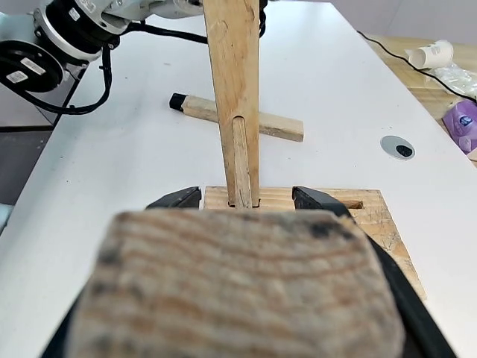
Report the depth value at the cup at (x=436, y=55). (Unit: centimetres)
57.2
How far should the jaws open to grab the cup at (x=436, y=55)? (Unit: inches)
2.4
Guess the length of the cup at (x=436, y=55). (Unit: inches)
4.6
